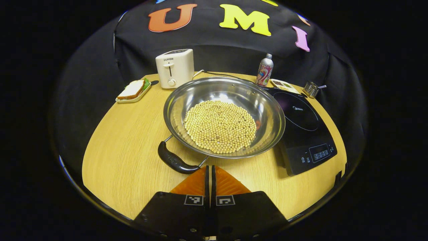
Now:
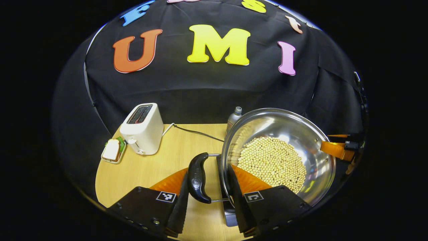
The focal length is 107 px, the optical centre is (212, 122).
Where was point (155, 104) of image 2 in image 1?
[190, 49]
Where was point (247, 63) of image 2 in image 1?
[269, 35]
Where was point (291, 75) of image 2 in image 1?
[306, 51]
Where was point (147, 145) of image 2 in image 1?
[183, 73]
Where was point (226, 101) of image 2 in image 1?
[252, 59]
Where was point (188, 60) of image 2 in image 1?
[220, 25]
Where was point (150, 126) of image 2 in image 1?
[188, 57]
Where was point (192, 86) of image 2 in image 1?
[223, 44]
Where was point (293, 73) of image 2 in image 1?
[307, 49]
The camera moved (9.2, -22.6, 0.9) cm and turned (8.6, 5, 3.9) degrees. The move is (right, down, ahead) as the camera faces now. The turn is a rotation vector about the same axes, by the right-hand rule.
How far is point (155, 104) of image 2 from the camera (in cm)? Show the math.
In image 1: (190, 49)
Lens distortion: too large to triangulate
Depth by eye ≈ 42.1 cm
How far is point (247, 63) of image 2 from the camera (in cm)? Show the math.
In image 1: (269, 35)
Lens distortion: too large to triangulate
Depth by eye ≈ 47.8 cm
